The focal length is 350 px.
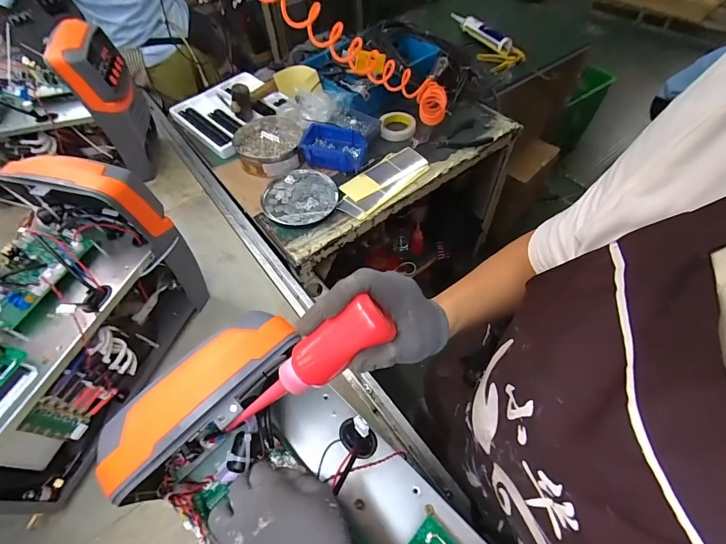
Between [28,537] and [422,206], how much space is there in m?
1.211

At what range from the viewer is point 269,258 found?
82.3cm

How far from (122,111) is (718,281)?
1.047 m

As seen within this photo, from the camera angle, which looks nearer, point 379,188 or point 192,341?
point 192,341

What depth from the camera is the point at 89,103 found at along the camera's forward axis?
31.20 inches

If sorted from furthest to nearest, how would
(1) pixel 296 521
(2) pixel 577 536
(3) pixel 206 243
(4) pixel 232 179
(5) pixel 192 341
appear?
(4) pixel 232 179 > (3) pixel 206 243 > (5) pixel 192 341 > (1) pixel 296 521 > (2) pixel 577 536

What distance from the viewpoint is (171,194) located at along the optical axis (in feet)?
3.146

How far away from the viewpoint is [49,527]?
53.4 centimetres

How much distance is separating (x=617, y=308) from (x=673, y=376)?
0.047 metres

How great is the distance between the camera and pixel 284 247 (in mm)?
816

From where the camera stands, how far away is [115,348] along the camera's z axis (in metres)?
0.577

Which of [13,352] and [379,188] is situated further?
[379,188]

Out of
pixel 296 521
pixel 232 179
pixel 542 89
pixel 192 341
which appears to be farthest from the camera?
pixel 542 89

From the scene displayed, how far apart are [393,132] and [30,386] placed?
96.8 centimetres

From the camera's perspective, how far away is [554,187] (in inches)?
78.70

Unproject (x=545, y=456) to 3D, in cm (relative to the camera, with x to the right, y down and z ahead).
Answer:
(11.4, 11.6, 22.1)

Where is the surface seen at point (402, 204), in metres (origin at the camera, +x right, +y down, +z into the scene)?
(0.102, -0.175, 0.911)

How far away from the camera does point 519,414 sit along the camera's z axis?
0.249 meters

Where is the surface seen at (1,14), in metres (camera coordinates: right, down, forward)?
(-1.007, -0.719, 0.983)

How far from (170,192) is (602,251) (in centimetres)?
102.3

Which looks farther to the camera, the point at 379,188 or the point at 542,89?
the point at 542,89

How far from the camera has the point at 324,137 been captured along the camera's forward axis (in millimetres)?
987

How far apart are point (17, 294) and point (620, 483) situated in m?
0.710
